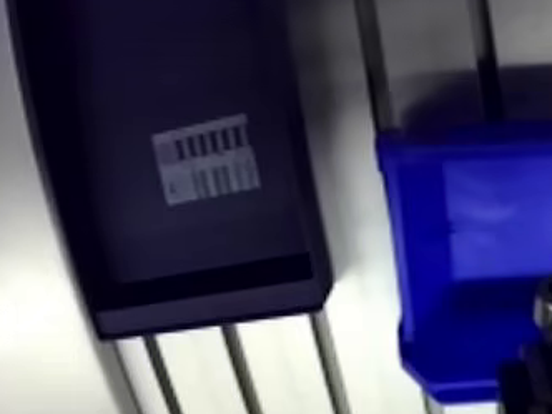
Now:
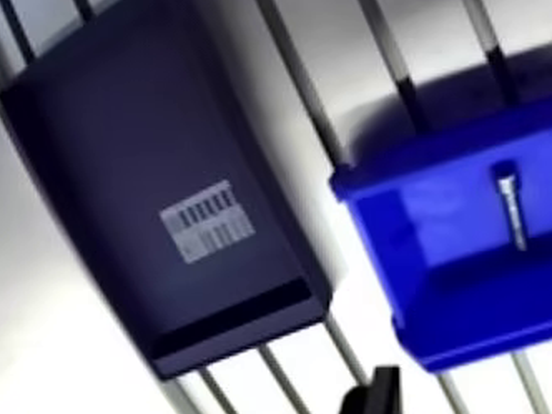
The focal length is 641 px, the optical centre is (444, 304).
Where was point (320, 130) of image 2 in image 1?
[372, 87]
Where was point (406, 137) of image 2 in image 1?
[473, 118]
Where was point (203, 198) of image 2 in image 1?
[210, 130]
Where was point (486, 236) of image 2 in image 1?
[528, 259]
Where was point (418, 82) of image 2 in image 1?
[503, 63]
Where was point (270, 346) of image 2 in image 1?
[239, 330]
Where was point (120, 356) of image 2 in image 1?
[59, 299]
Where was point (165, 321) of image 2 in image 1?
[125, 268]
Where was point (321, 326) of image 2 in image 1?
[306, 320]
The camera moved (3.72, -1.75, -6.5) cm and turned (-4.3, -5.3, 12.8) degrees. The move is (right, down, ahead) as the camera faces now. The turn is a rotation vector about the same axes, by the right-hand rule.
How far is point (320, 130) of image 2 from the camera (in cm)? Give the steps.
In image 1: (372, 87)
Lens distortion: too large to triangulate
Depth ≈ 34.3 cm
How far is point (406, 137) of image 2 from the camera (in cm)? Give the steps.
In image 1: (473, 118)
Lens distortion: too large to triangulate
Depth ≈ 33.9 cm
